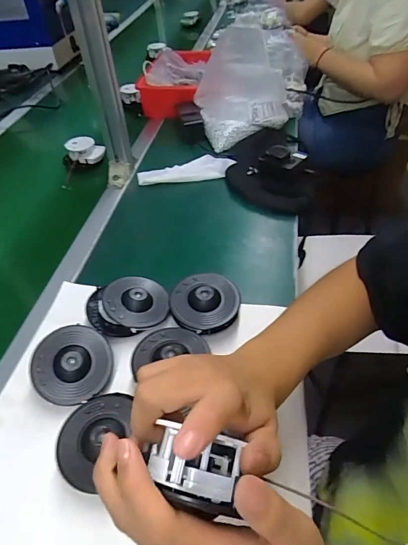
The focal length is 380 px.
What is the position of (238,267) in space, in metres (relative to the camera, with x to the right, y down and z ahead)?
(0.055, -0.008, 0.626)

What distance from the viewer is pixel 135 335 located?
50.7 cm

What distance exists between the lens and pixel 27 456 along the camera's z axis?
426 millimetres

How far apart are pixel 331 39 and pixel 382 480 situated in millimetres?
1282

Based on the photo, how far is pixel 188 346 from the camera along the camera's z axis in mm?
475

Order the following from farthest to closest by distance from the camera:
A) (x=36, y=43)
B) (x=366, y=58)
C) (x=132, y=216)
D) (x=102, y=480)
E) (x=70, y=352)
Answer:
(x=36, y=43), (x=366, y=58), (x=132, y=216), (x=70, y=352), (x=102, y=480)

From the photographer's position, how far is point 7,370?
0.501 m

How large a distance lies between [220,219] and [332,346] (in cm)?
38.0

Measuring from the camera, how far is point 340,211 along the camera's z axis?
1.478 m

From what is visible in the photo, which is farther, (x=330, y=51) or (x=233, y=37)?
(x=330, y=51)

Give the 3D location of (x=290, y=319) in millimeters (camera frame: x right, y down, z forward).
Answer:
(86, 47, 386)

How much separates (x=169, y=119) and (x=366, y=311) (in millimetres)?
831

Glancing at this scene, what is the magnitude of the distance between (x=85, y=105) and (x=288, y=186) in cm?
106.8

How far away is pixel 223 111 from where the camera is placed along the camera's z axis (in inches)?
34.60

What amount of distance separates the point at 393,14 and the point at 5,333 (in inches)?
49.64

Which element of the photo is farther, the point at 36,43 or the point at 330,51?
the point at 36,43

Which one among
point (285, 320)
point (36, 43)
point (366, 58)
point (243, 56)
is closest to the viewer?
point (285, 320)

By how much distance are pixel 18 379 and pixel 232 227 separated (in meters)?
0.419

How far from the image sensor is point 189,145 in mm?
912

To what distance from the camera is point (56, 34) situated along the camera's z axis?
4.183 ft

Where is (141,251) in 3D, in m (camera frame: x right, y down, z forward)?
(-0.104, -0.035, 0.627)

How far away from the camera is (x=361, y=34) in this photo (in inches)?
43.24

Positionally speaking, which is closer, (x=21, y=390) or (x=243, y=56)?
(x=21, y=390)
